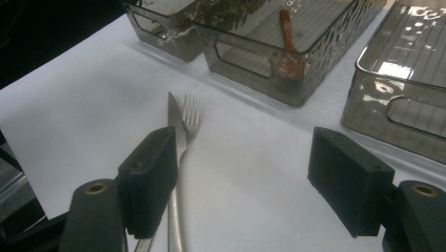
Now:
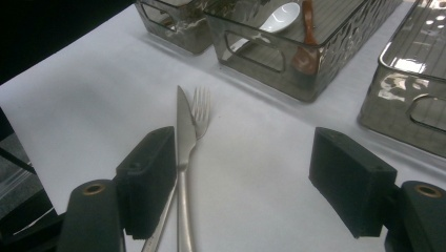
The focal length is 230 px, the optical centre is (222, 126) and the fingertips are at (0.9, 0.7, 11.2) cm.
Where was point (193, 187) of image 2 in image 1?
[183, 190]
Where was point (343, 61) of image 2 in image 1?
[329, 66]
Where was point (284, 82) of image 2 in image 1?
[273, 88]
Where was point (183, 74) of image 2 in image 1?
[174, 80]
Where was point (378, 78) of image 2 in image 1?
[356, 81]
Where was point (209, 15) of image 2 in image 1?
[199, 25]
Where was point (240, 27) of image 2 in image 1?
[229, 36]
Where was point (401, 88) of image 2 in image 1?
[378, 91]
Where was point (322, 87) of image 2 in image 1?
[309, 92]
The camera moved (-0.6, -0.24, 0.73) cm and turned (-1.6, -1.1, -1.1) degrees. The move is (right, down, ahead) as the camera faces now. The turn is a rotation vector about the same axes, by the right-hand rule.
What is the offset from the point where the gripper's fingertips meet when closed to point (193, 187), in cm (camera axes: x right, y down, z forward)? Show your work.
Same point in image 1: (183, 190)
Lens distortion: small
Corrected for the turn = (183, 190) rotated by (1.6, 1.1, 1.1) degrees = (187, 182)
Disparity in x = 187 - 193 = -6 px, too small to triangulate
Estimated depth ≈ 22.7 cm
Right of the camera = (x - centre x) · depth / focal length = (193 - 222) · 22.7 / 230 = -2.9 cm
Down from the camera = (y - centre y) · depth / focal length = (187 - 126) · 22.7 / 230 = 6.0 cm
From the fingertips = (right, down, depth) - fingertips = (-2.9, 6.0, 22.7) - (0.9, 0.7, 11.2) = (-3.8, 5.3, 11.5) cm
Between the fingers? no
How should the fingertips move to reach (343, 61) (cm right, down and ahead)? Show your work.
Same point in image 1: (329, 66)
Lens distortion: small
Corrected for the turn = (329, 66) rotated by (1.6, 1.1, 1.1) degrees = (336, 61)
Disparity in x = 336 - 343 = -7 px, too small to triangulate
Estimated depth ≈ 25.9 cm
Right of the camera = (x - centre x) · depth / focal length = (343 - 222) · 25.9 / 230 = 13.6 cm
Down from the camera = (y - centre y) · depth / focal length = (61 - 126) · 25.9 / 230 = -7.3 cm
From the fingertips = (right, down, depth) - fingertips = (13.6, -7.3, 25.9) - (0.9, 0.7, 11.2) = (12.7, -8.0, 14.7) cm
Between the fingers? no
